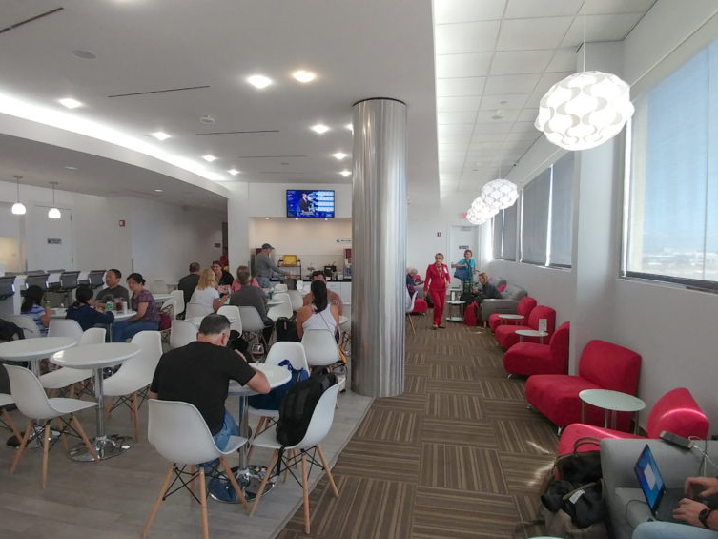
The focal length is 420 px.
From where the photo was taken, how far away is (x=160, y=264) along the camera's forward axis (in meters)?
12.7

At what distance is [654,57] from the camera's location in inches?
134

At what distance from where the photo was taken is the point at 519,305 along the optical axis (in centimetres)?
770

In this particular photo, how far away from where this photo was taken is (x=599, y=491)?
2.31 meters

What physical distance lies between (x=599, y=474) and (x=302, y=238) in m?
10.3

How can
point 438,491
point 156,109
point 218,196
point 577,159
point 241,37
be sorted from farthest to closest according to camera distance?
point 218,196, point 156,109, point 577,159, point 241,37, point 438,491

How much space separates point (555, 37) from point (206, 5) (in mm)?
3209

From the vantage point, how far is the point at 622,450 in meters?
2.23

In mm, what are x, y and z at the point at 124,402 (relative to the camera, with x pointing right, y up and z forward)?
(-2428, -1384, 4560)

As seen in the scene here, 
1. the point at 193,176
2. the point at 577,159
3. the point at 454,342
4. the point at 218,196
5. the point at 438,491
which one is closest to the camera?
the point at 438,491

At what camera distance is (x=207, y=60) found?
3968mm

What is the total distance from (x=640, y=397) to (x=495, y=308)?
4957 millimetres

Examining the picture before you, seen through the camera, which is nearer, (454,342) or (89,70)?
(89,70)

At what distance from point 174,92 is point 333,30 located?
238cm

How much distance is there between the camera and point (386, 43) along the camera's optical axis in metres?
3.49

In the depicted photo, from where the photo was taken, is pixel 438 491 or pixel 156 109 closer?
pixel 438 491

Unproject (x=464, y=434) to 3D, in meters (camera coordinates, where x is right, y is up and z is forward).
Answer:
(0.99, -1.52, 3.81)

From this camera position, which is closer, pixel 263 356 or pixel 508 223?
pixel 263 356

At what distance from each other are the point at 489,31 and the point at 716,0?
5.93 feet

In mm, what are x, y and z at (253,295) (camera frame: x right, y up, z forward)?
(-1492, -370, 6127)

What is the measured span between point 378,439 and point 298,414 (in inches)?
56.1

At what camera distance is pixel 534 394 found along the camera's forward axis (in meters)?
4.01

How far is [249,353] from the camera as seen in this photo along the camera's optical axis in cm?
589
